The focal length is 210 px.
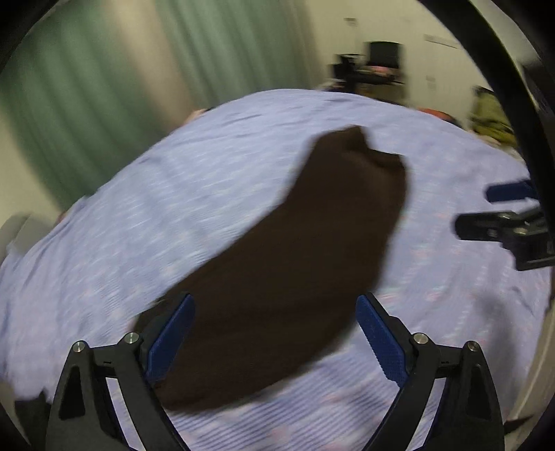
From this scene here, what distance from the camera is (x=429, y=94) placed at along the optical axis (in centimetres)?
132.1

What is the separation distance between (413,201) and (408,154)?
16.0 centimetres

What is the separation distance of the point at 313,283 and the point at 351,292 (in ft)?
0.148

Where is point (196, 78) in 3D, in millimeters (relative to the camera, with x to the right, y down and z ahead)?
(-724, -1446, 1496)

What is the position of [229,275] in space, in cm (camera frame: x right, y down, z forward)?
(-5.8, 5.4, 26.8)

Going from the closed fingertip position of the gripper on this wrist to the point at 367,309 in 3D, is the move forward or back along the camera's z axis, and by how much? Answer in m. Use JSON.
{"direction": "back", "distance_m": 0.035}

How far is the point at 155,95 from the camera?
139.8 cm

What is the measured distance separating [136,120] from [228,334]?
81.52 inches

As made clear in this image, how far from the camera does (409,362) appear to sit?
5.6 cm

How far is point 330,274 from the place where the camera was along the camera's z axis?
0.235 metres

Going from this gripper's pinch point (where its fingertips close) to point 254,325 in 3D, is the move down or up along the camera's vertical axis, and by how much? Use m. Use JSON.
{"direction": "down", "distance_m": 0.065}

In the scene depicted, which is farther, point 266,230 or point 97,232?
point 97,232

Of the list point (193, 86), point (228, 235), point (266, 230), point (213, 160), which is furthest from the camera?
point (193, 86)

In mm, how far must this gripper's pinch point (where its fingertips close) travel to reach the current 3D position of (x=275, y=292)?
112

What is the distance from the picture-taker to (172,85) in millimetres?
1426

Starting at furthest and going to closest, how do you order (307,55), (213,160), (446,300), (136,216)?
(307,55) > (213,160) > (136,216) > (446,300)

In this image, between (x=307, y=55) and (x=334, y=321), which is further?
(x=307, y=55)

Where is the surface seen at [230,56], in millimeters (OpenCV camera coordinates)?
(-425, -1720, 1502)

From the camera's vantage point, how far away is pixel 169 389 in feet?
0.580

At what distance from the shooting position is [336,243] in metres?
0.257

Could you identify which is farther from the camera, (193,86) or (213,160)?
(193,86)

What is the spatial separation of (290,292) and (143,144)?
208.5cm

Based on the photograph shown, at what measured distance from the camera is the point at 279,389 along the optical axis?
186mm

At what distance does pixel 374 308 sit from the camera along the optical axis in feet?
0.301

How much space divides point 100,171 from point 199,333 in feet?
7.000

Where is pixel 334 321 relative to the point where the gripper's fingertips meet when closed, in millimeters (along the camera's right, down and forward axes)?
(65, 60, 81)

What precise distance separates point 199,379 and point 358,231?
0.261 metres
